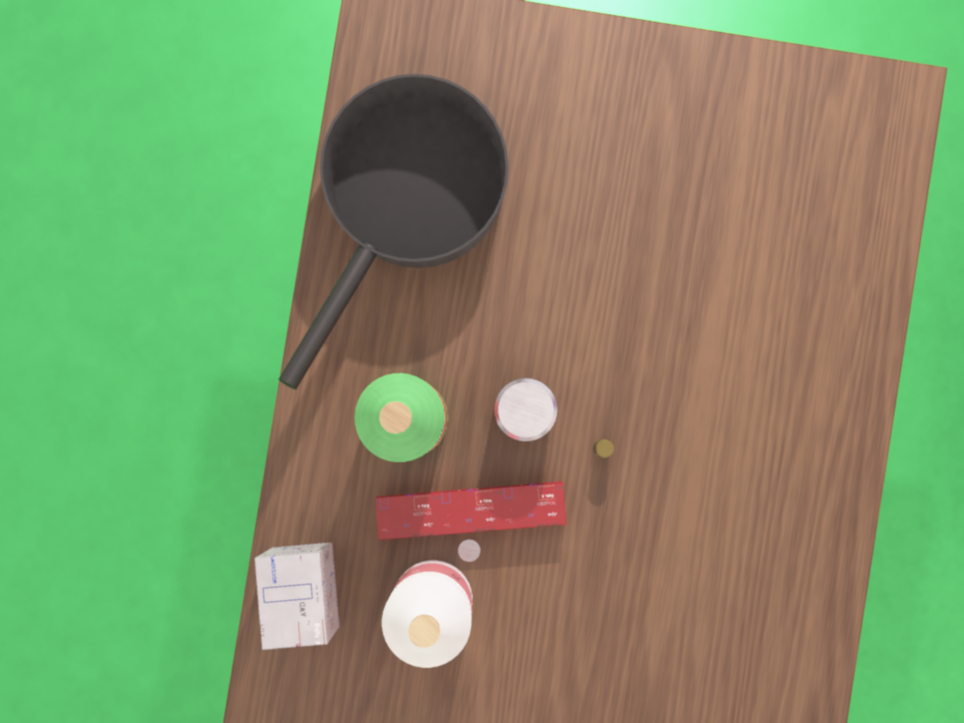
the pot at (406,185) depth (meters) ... 2.06
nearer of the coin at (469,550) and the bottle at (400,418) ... bottle
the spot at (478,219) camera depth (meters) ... 2.06
